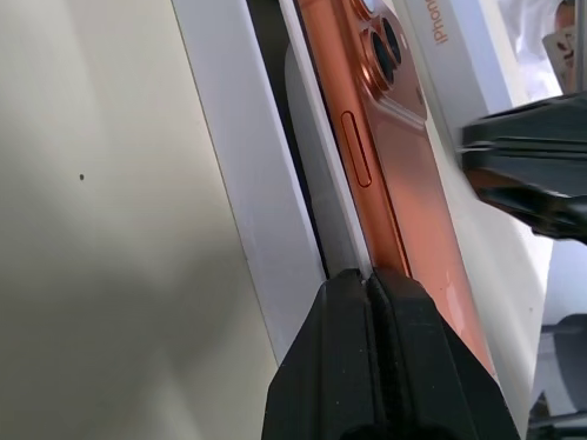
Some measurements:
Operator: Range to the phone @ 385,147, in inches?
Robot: Approximately 4.3 inches.
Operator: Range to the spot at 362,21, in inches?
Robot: Approximately 4.5 inches.
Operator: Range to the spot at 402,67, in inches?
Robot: Approximately 5.5 inches.
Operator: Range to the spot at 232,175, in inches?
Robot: Approximately 4.5 inches.
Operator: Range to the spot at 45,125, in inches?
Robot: Approximately 3.4 inches.
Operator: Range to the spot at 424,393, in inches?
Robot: Approximately 2.3 inches.
